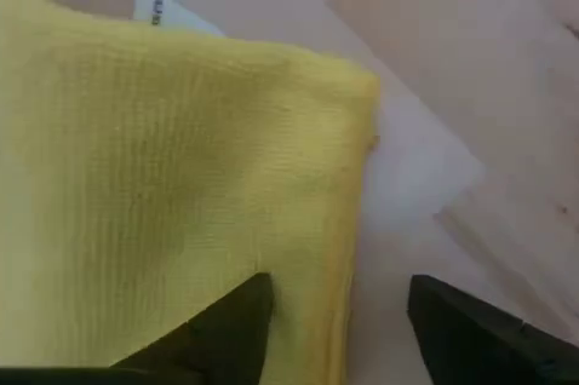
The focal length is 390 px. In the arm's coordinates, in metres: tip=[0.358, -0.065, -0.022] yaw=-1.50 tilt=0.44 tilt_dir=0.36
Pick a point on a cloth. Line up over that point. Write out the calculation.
Cloth: pixel (172, 150)
Where the gripper would land: (343, 287)
Error right in the image ≈ -0.045 m
Error up in the image ≈ 0.037 m
Image right, in the arm's axes = (cos(yaw), sin(yaw)) = (cos(-1.50), sin(-1.50)) = (0.071, -0.997)
Image up, in the arm's axes = (-sin(yaw), cos(yaw)) = (0.997, 0.071)
Move = error right * image right + error up * image up = -0.045 * (0.071, -0.997) + 0.037 * (0.997, 0.071) = (0.034, 0.047) m
New position = tip + move = (0.358, -0.065) + (0.034, 0.047) = (0.392, -0.018) m
Length of the move = sqrt(0.034^2 + 0.047^2) = 0.058 m
Already lined up (within 0.02 m)? 0.058 >= 0.02, so no
